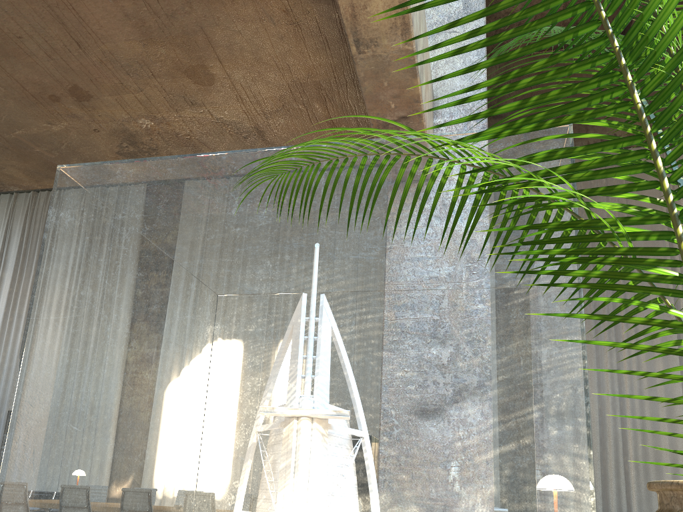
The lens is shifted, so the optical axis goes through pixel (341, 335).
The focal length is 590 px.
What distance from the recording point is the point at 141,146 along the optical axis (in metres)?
4.98

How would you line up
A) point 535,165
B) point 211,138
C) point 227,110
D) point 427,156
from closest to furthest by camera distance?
point 427,156 → point 227,110 → point 211,138 → point 535,165

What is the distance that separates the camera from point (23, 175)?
556 cm

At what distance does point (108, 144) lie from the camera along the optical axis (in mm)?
4982

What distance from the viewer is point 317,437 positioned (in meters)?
36.4

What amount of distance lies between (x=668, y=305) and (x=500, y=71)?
615 inches

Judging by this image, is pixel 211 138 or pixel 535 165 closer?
pixel 211 138

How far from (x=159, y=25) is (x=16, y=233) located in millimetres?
14427

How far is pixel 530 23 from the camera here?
38cm

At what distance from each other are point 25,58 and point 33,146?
1197 mm

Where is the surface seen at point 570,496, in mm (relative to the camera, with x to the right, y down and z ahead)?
(19110, 13444, 48892)

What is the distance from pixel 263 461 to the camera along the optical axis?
35.1 metres

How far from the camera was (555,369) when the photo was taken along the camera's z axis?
162 feet

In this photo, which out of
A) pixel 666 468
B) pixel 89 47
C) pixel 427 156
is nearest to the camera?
pixel 427 156

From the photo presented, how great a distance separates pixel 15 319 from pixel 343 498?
24059 mm

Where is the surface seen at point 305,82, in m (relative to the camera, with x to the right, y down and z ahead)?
(-0.25, -1.77, 4.10)

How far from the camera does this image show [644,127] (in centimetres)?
34

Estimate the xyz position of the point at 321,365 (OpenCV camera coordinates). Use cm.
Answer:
(-130, 190, 3746)

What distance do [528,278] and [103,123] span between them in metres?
56.4

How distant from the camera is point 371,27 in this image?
9.53 ft

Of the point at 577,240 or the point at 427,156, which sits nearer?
the point at 577,240

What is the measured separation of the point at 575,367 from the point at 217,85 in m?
51.1

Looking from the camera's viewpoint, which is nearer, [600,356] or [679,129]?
[679,129]
